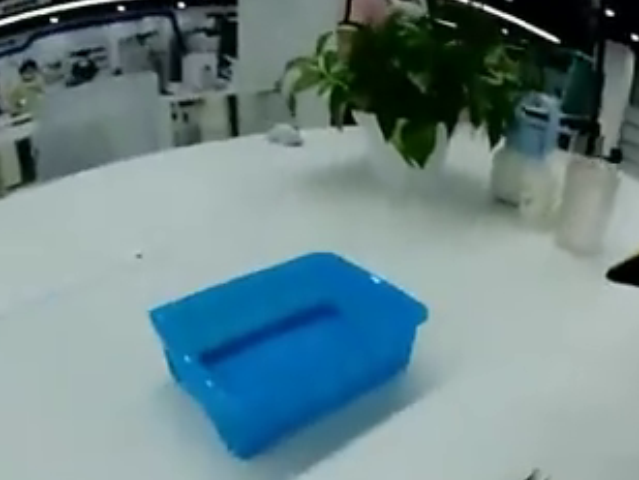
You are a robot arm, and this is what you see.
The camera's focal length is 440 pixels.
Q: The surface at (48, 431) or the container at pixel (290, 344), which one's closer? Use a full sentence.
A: Looking at the container at pixel (290, 344) and the surface at (48, 431), what sits nearer the lens is the surface at (48, 431).
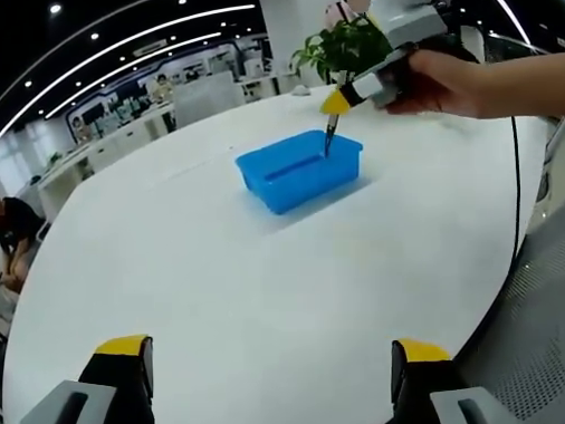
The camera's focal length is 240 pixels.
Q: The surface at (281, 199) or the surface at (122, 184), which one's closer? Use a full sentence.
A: Looking at the surface at (122, 184) and the surface at (281, 199), what sits nearer the lens is the surface at (281, 199).
